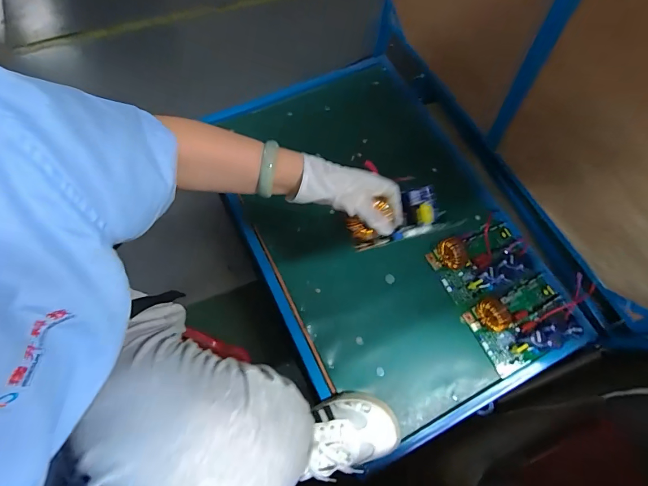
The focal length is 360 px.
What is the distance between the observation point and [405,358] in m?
0.70

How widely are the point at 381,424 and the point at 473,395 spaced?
214 millimetres

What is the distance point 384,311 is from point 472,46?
537mm

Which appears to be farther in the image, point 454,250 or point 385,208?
point 454,250

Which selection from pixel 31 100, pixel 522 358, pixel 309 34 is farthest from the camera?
pixel 309 34

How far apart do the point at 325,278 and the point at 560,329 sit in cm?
45.9

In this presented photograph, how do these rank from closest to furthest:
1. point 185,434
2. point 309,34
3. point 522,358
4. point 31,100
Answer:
point 31,100 < point 185,434 < point 522,358 < point 309,34

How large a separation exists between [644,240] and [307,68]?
1397 mm

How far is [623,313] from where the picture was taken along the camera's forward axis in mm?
604

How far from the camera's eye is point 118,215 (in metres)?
0.27

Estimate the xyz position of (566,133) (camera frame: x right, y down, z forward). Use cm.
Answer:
(37.6, -17.0, 55.3)

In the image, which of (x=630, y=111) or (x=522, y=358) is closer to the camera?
(x=630, y=111)

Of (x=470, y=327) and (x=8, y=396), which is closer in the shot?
(x=8, y=396)

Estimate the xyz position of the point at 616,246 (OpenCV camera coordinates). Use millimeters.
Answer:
(457, 6, 556)

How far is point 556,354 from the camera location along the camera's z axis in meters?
0.70

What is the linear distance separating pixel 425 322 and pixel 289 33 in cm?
138.1

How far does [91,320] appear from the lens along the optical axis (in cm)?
26.8

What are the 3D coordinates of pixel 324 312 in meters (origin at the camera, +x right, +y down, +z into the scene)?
(0.002, 0.143, 0.728)

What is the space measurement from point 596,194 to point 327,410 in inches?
21.73

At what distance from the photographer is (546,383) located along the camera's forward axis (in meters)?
0.69

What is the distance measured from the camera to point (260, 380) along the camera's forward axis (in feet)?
1.05

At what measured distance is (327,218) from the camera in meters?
0.80

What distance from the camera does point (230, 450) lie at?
0.26 meters
